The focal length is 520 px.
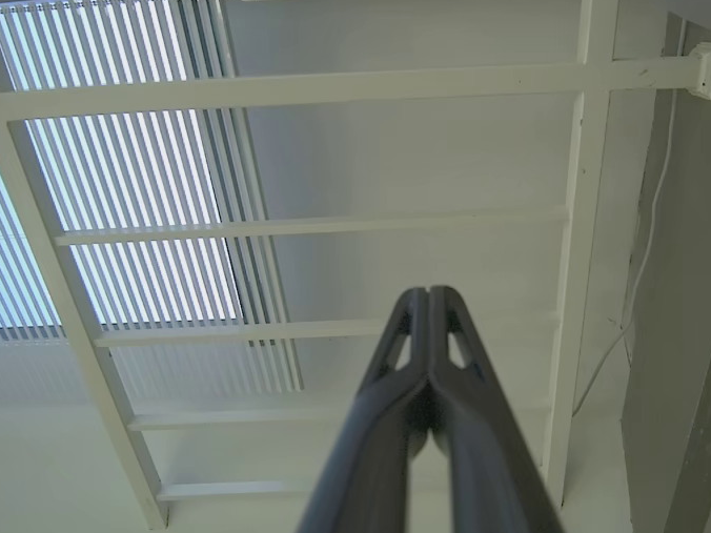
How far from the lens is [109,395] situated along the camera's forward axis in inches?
38.80

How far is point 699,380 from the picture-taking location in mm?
715

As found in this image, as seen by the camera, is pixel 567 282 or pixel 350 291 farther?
pixel 350 291

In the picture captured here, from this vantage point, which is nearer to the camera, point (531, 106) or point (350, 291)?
point (531, 106)

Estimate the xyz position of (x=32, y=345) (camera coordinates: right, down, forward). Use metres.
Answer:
(-0.723, 0.178, 1.230)

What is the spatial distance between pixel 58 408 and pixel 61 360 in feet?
0.421

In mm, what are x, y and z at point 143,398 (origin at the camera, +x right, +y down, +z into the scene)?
(-425, 270, 1093)

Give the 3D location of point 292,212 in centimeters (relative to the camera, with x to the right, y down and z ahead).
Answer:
(-12.0, -10.5, 103.9)

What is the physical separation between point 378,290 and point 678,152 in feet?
2.040

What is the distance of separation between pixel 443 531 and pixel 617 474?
38.4 centimetres

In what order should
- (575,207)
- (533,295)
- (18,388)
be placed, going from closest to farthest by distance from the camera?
(575,207) < (533,295) < (18,388)

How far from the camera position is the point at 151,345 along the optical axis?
1013 mm

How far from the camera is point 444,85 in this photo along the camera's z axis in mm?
678

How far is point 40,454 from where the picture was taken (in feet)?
4.056

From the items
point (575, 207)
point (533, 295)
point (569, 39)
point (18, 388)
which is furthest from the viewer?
point (18, 388)

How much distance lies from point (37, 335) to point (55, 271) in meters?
0.435

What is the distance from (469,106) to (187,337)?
25.63 inches

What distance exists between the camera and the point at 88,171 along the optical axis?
90.6 centimetres

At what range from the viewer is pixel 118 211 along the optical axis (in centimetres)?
93.8

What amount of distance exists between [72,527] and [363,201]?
0.924 m

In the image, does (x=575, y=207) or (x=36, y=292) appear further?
(x=36, y=292)

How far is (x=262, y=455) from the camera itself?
3.608 feet

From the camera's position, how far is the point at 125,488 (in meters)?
1.161
